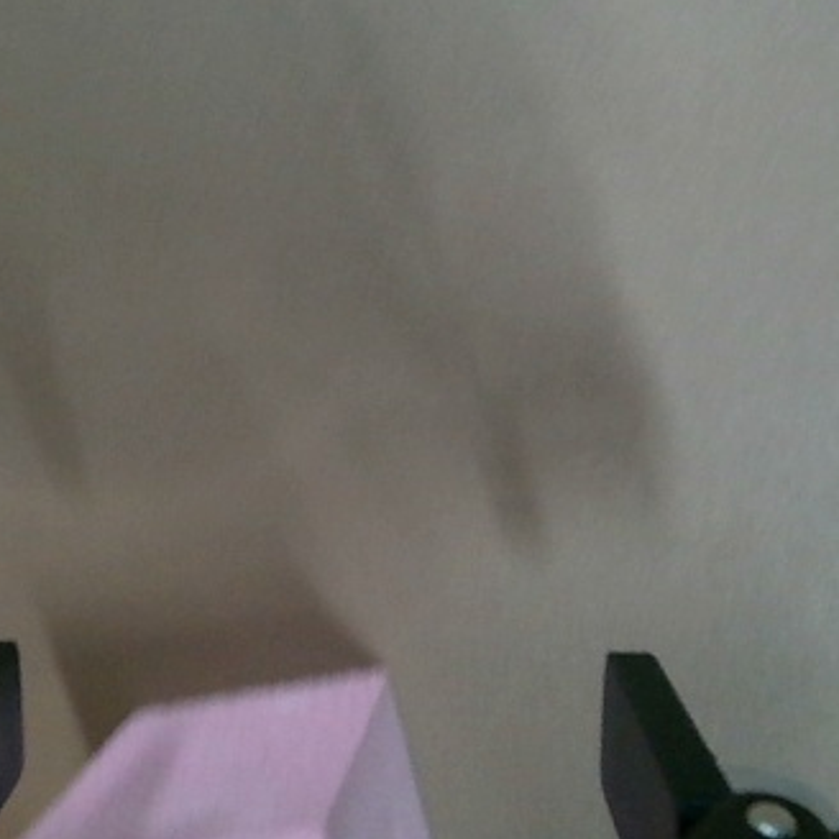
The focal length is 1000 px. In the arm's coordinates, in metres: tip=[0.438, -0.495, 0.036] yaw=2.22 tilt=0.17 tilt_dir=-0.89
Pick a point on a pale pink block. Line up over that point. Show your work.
Pale pink block: pixel (251, 809)
Spot straight below the gripper: (363, 604)
Gap right in the picture ≈ -0.011 m
Gap up in the picture ≈ -0.019 m
Picture right, in the arm's axes = (cos(yaw), sin(yaw)) = (cos(2.22), sin(2.22)) = (-0.605, 0.797)
Picture up, in the arm's axes = (-sin(yaw), cos(yaw)) = (-0.797, -0.605)
Move = gap right × picture right + gap up × picture up = -0.011 × (-0.605, 0.797) + (-0.019) × (-0.797, -0.605) = (0.022, 0.003) m
Target = tip + move = (0.438, -0.495) + (0.022, 0.003) = (0.460, -0.492) m
Distance to move = √(0.022² + 0.003²) = 0.022 m
Lined up before moving (within 0.02 m)? 0.022 ≥ 0.02, so no
